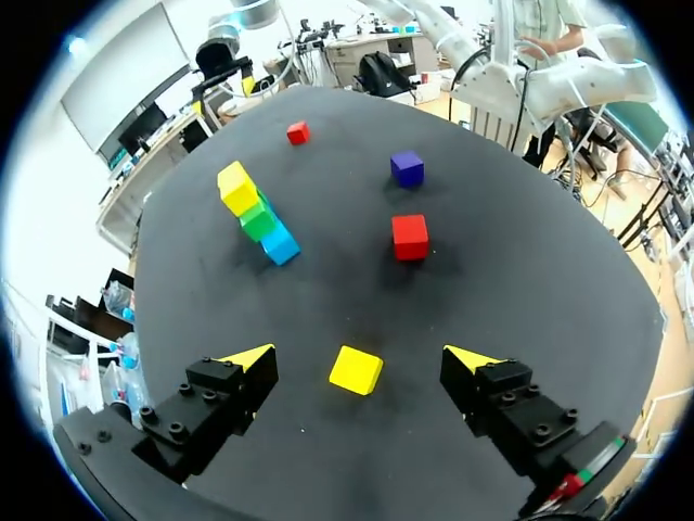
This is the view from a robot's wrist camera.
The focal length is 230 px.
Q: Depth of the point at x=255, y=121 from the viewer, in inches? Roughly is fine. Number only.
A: 20
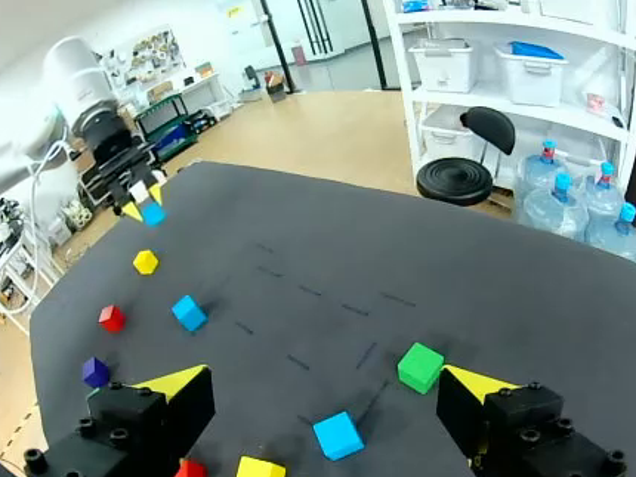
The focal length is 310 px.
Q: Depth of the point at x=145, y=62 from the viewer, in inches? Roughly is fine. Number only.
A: 144
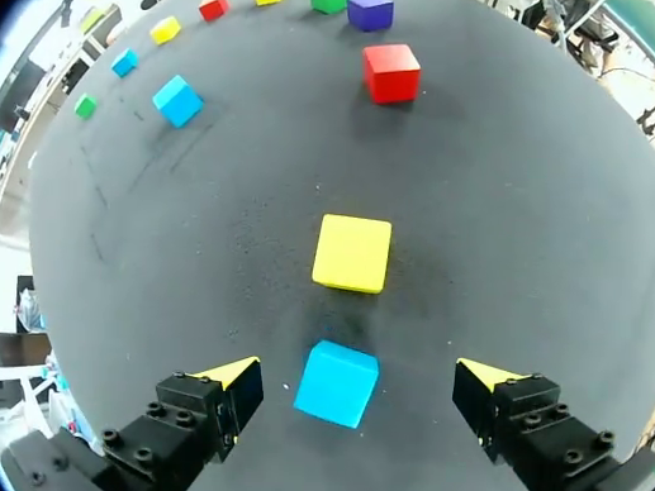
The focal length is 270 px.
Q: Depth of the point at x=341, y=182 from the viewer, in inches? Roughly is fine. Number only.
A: 6
